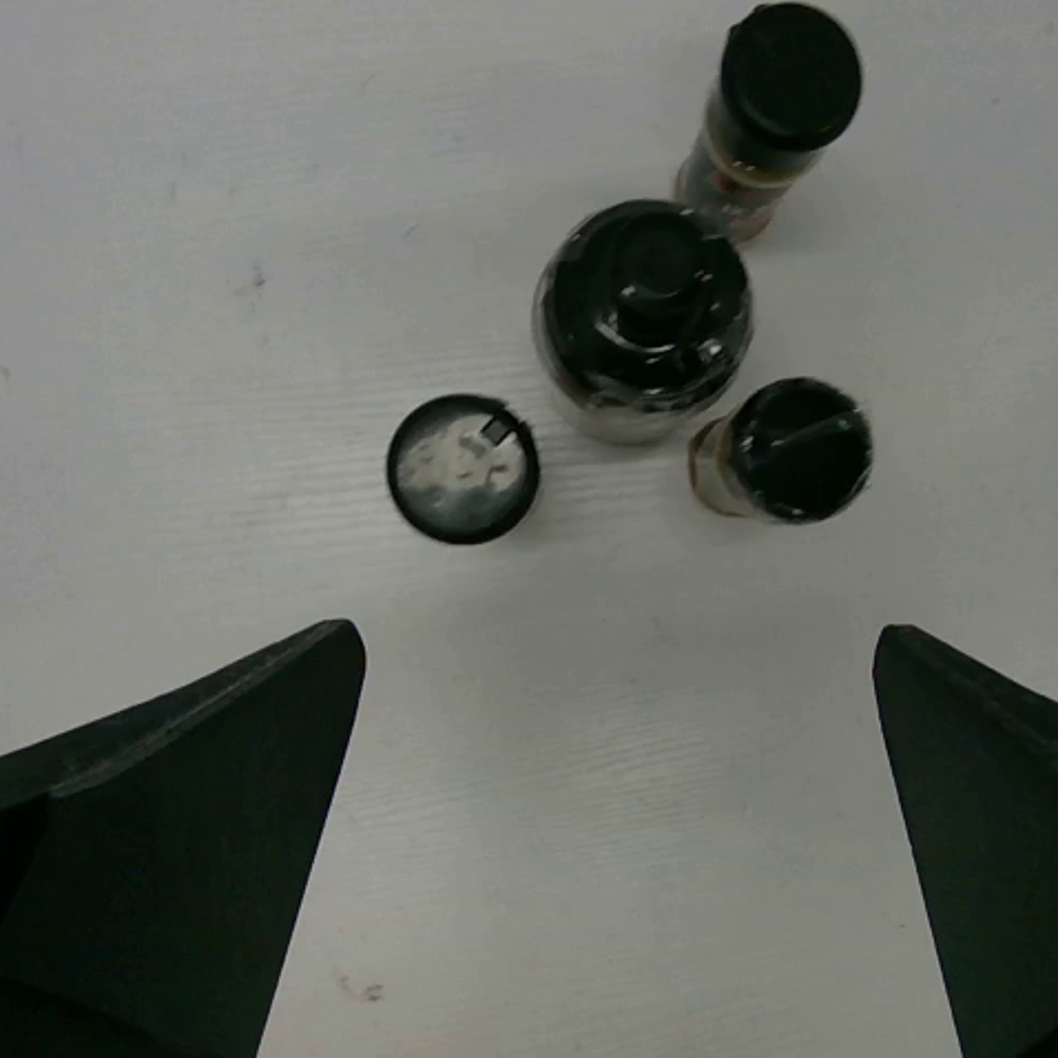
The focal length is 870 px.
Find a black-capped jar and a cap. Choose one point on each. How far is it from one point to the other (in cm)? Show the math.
Black-capped jar: at (642, 315), depth ≈ 21.0 cm
Cap: at (465, 465), depth ≈ 22.9 cm
Difference in the image plane ≈ 5.9 cm
Depth difference = 22.9 − 21.0 = 1.9 cm
Distance = √(difference in the image plane² + depth difference²) = √(5.9² + 1.9²) = 6.2 cm
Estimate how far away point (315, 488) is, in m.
0.324
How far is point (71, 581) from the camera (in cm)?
31.5
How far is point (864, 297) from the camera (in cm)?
34.6
